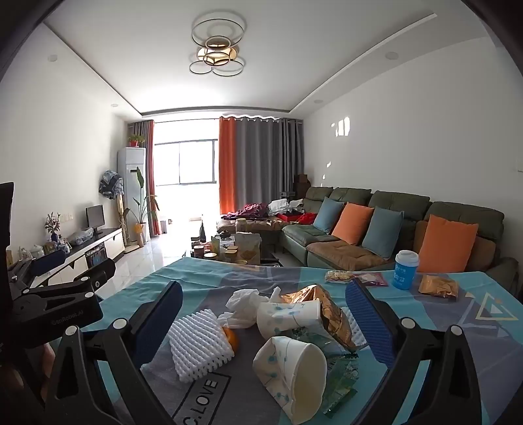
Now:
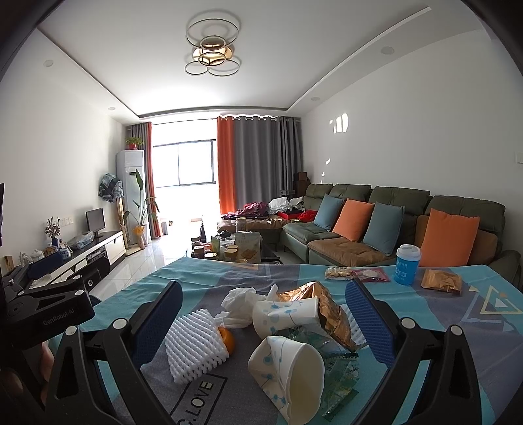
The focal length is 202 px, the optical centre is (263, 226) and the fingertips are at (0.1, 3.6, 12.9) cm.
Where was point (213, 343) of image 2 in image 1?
[218, 342]
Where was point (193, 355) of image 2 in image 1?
[198, 354]
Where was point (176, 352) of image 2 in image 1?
[181, 351]
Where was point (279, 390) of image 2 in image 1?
[282, 388]
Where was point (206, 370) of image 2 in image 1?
[211, 369]
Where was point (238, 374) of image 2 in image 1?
[241, 373]
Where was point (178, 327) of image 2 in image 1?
[182, 326]
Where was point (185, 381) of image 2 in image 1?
[190, 380]
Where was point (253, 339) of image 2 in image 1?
[256, 339]
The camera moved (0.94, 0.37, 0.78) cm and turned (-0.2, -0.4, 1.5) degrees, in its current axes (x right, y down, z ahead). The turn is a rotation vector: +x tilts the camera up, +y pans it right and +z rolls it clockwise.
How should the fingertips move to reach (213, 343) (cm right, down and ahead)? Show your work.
Same point in image 1: (218, 342)
Lens distortion: too large to triangulate
Depth by eye ≈ 19.1 cm
Right of the camera ≈ -5.6 cm
Down from the camera ≈ 12.9 cm
From the fingertips = (right, down, depth) - fingertips = (-5.6, 12.9, 19.1) - (0.1, 3.6, 12.9) = (-5.7, 9.3, 6.2) cm
Between the fingers? no
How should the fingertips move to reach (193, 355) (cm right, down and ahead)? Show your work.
Same point in image 1: (198, 354)
Lens distortion: too large to triangulate
Depth by eye ≈ 17.7 cm
Right of the camera ≈ -7.7 cm
Down from the camera ≈ 14.0 cm
From the fingertips = (right, down, depth) - fingertips = (-7.7, 14.0, 17.7) - (0.1, 3.6, 12.9) = (-7.8, 10.4, 4.8) cm
Between the fingers? no
